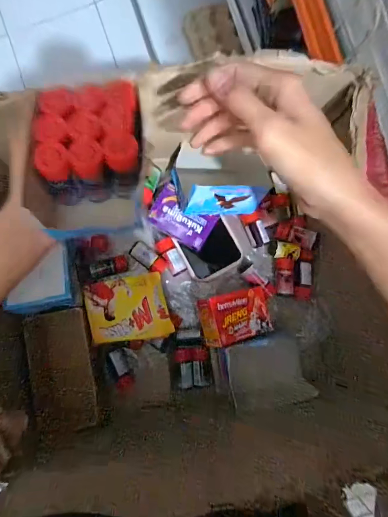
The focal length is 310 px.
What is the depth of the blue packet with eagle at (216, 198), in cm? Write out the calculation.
Edge pixels: (186, 202), (258, 202)
True size ~ 9.2 cm
Apparent size = 258 - 186 = 72 px
Depth = focal length * true size / apparent size = 310 * 9.2 / 72 = 39.6 cm
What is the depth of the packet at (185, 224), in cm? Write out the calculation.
Edge pixels: (154, 199), (208, 237)
True size ~ 9.0 cm
Apparent size = sqrt((208 - 154)**2 + (237 - 199)**2) = 66 px
Depth = focal length * true size / apparent size = 310 * 9.0 / 66 = 42.3 cm
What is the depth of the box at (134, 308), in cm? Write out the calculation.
Edge pixels: (87, 316), (166, 302)
True size ~ 9.8 cm
Apparent size = sqrt((166 - 87)**2 + (316 - 302)**2) = 80 px
Depth = focal length * true size / apparent size = 310 * 9.8 / 80 = 38.0 cm
